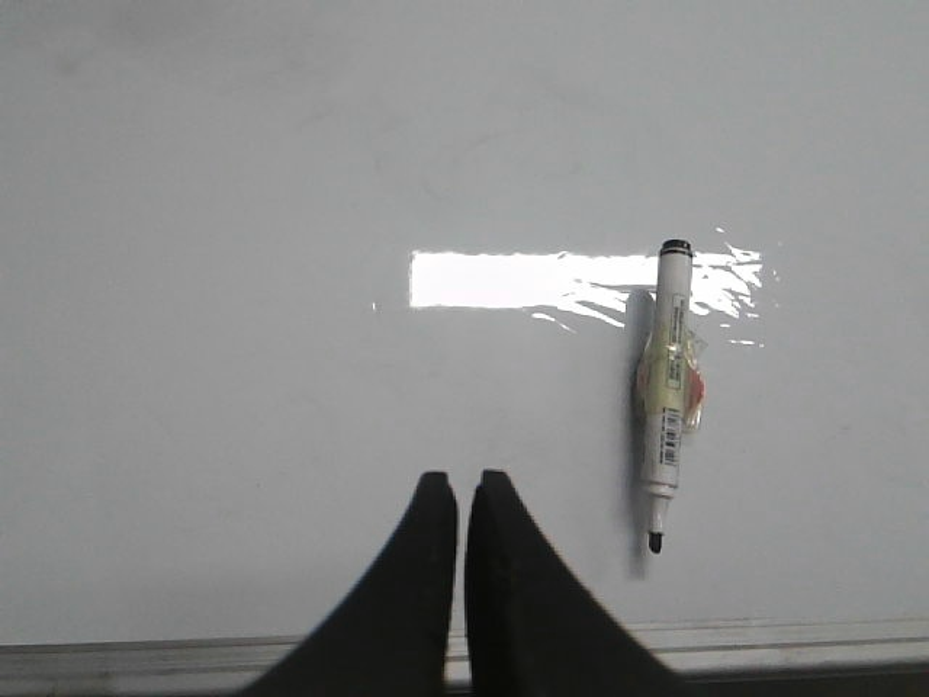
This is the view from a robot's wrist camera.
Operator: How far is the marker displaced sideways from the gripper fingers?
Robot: About 0.089 m right.
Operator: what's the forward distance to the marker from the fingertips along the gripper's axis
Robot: The marker: 0.182 m.
